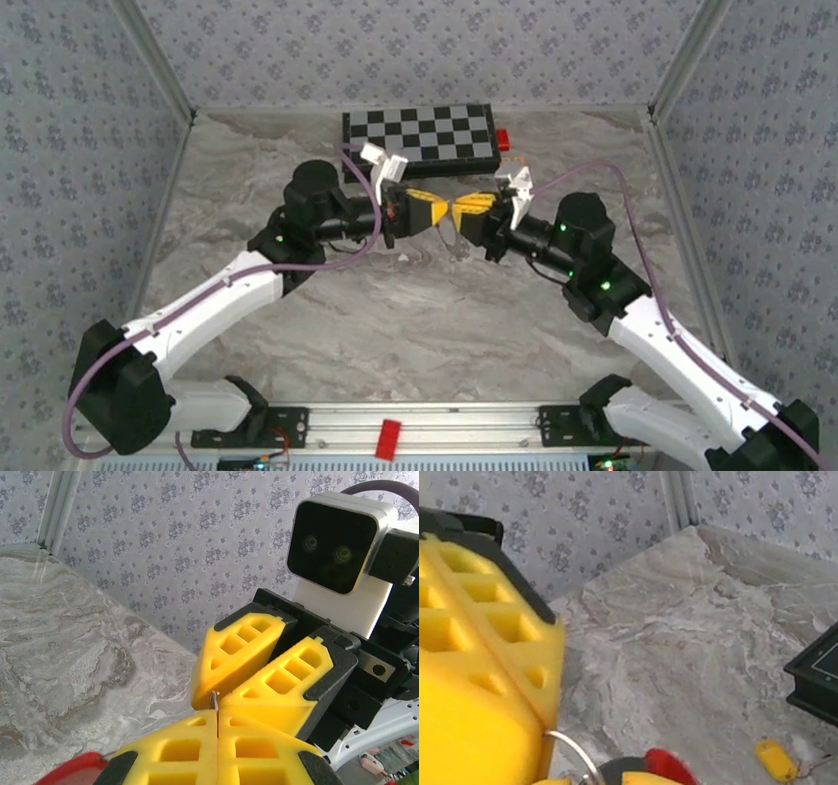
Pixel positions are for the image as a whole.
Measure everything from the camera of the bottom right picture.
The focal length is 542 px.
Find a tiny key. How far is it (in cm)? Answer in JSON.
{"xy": [777, 759], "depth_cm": 46.3}
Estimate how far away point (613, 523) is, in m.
0.90
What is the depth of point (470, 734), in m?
0.09
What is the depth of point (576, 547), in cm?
87.2
